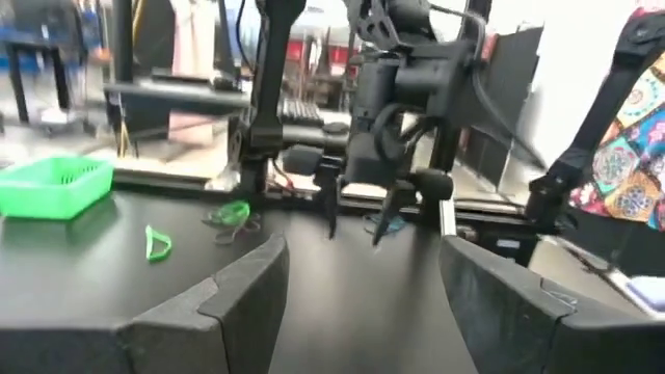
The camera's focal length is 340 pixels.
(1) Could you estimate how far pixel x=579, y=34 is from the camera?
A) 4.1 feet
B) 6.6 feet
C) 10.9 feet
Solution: C) 10.9 feet
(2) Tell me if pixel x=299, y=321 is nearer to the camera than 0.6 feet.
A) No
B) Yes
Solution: A) No
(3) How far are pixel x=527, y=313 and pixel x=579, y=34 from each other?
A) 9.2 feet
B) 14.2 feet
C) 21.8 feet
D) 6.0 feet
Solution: B) 14.2 feet
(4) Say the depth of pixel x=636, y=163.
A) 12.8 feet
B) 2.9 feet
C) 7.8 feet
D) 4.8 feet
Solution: C) 7.8 feet
